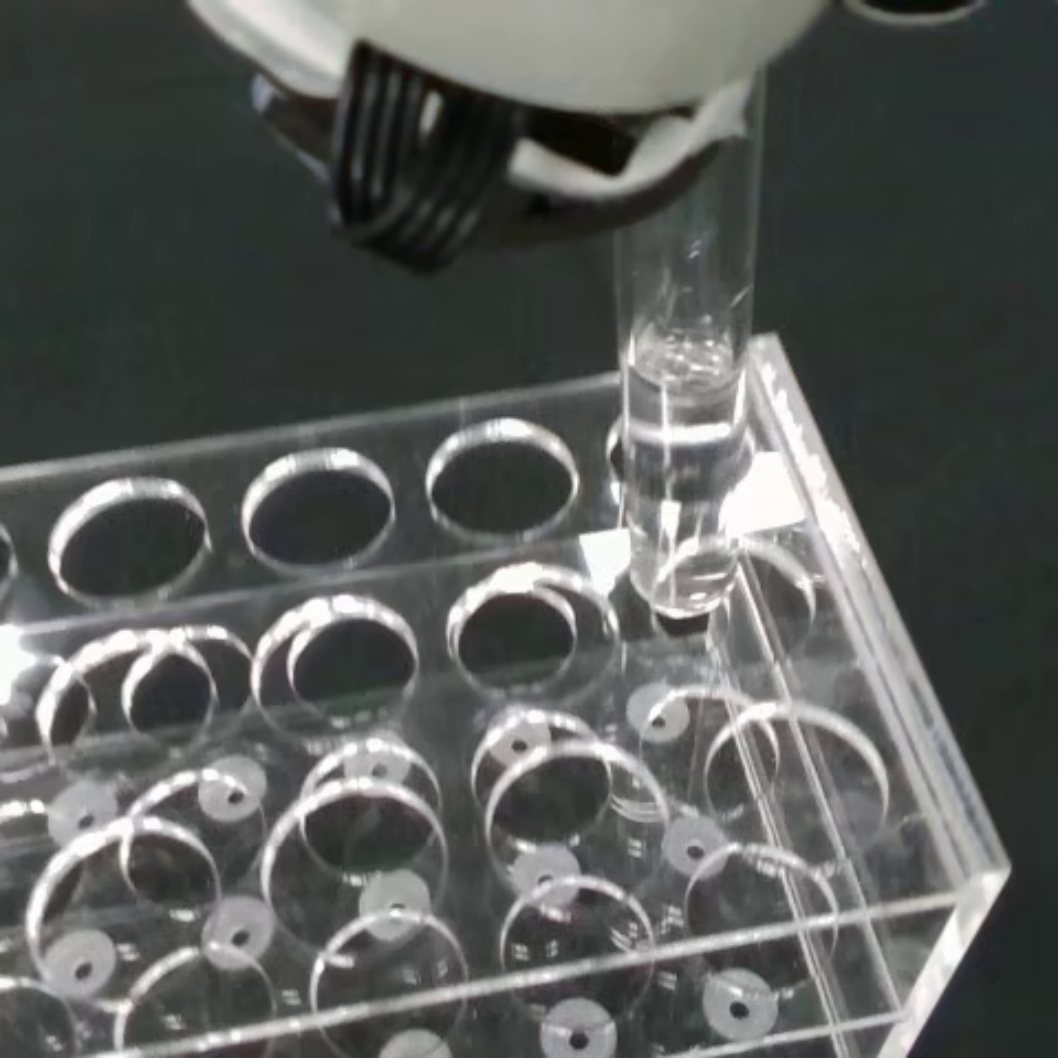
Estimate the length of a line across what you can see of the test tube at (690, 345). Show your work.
True span: about 1.4 cm
Endpoints: (620, 343), (743, 348)
Apparent span = sqrt((743 - 620)^2 + (348 - 343)^2) = 123 px
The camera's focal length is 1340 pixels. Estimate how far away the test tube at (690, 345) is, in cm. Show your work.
Depth = focal length * true span / apparent span = 1340 * 1.4 / 123 = 15.3 cm
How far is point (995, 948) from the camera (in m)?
0.21
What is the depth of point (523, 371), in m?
0.29
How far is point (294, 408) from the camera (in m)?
0.28
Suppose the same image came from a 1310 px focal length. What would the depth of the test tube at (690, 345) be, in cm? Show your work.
Depth = focal length * true span / apparent span = 1310 * 1.4 / 123 = 14.9 cm
